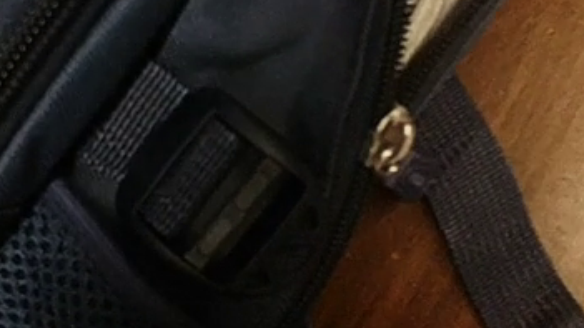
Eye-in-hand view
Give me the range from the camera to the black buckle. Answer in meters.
0.103 m

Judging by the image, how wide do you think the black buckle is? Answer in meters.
0.029 m

